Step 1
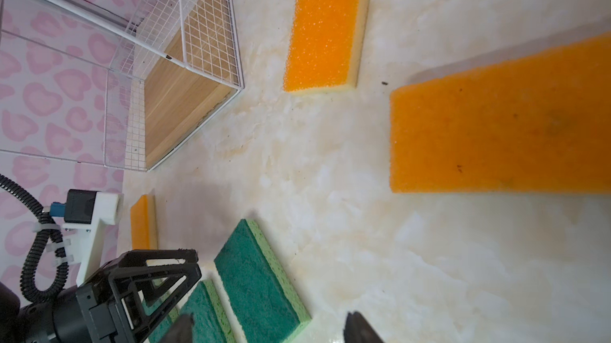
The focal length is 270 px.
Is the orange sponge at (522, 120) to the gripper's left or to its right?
right
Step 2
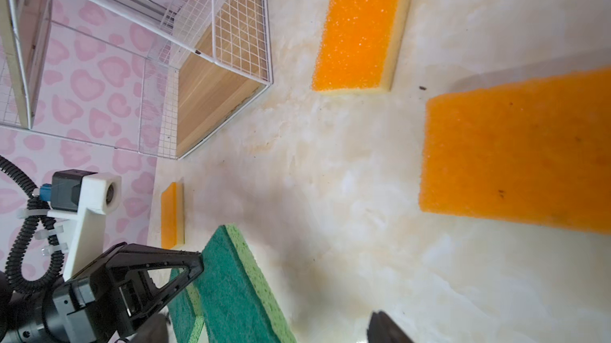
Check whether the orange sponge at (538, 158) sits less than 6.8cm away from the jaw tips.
No.
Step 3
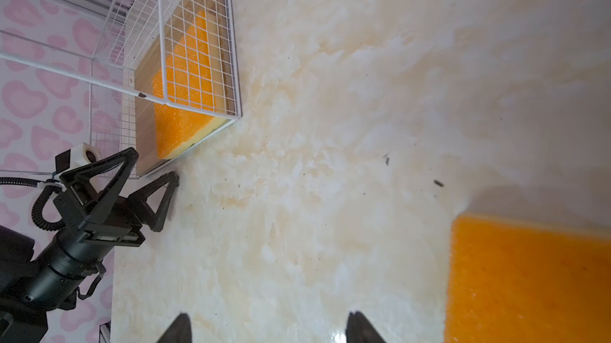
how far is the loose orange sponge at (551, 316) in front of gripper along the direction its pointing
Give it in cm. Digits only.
0.7
